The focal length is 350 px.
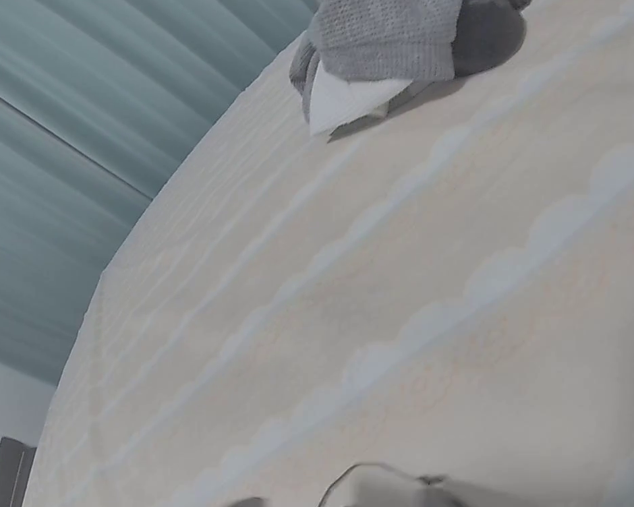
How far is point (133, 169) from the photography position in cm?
139.9

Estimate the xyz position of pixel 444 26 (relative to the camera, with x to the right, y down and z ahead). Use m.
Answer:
(0.066, -0.125, 0.170)

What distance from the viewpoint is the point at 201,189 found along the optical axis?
57.5cm

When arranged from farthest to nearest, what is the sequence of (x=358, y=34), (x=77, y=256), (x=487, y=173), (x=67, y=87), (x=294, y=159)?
(x=77, y=256) > (x=67, y=87) > (x=294, y=159) > (x=358, y=34) > (x=487, y=173)

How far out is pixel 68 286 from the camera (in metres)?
1.62

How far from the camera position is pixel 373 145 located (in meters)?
0.22

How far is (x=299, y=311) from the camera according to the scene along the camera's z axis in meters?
0.18

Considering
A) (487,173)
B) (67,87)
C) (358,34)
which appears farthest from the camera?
(67,87)

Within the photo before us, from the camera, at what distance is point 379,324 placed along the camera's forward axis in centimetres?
13.4

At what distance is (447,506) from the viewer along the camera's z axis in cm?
6.3

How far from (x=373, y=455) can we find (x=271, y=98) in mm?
603

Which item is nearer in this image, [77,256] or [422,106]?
[422,106]

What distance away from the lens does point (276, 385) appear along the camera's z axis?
15.7cm

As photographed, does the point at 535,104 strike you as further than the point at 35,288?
No

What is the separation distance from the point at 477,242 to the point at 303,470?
109mm

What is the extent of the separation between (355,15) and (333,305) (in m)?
0.16

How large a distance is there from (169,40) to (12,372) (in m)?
2.20

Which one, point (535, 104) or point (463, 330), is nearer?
point (463, 330)

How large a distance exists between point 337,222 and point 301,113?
0.791 ft

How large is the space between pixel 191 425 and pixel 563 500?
7.83 inches

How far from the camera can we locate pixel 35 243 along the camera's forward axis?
4.775ft

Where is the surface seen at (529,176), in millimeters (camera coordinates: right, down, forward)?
(81, -32, 122)

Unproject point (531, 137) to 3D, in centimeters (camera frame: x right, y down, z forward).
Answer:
(8.9, -5.2, 13.3)
